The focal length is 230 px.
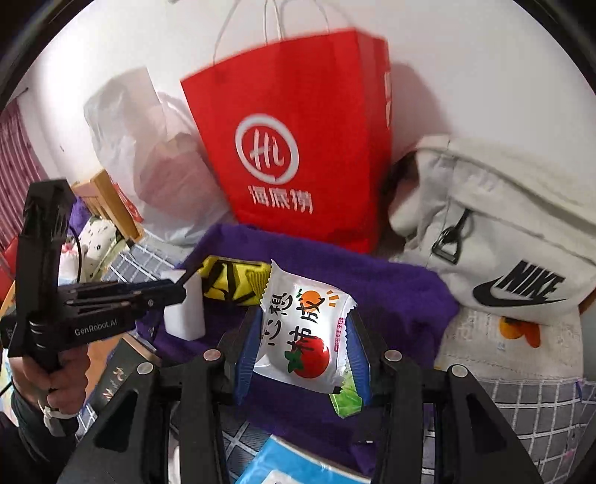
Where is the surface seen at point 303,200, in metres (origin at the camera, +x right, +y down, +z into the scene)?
(0.000, -0.061, 0.262)

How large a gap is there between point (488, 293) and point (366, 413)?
0.582 ft

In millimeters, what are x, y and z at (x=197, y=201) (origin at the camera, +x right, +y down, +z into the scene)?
(-170, -84, 338)

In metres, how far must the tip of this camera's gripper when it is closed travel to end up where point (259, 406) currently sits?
0.13

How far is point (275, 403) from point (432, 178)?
0.880 feet

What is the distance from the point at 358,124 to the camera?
0.17 meters

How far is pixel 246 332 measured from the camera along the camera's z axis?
0.09 metres

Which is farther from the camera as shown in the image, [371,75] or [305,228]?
[305,228]

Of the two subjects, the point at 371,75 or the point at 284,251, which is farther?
the point at 284,251

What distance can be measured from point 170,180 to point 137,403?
336mm

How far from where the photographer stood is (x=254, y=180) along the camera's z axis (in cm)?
27.6

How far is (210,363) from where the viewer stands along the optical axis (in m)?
0.07

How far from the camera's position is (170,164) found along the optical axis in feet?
0.95

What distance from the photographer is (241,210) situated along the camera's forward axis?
34.1cm

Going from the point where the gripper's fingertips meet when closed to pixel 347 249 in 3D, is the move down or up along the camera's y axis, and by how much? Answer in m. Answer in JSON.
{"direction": "up", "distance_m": 0.041}

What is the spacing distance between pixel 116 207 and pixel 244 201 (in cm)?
77.2

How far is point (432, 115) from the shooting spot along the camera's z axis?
222 mm

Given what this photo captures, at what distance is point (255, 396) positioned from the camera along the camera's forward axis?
0.636ft

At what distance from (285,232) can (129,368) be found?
267mm

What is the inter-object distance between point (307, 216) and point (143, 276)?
324 millimetres

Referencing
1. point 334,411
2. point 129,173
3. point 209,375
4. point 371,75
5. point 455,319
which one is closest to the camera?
point 209,375

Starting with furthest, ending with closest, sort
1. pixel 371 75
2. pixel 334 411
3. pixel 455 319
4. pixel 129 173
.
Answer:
pixel 129 173 > pixel 455 319 > pixel 334 411 > pixel 371 75

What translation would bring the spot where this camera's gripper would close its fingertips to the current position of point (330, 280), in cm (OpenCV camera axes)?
(3.3, -0.2, 15.4)

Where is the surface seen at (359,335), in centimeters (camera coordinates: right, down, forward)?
(2.3, 3.4, 8.8)

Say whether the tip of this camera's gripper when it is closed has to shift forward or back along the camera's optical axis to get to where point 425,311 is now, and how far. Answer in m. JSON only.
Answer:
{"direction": "forward", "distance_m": 0.077}

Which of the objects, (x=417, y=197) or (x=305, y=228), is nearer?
(x=417, y=197)

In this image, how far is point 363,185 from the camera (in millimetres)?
216
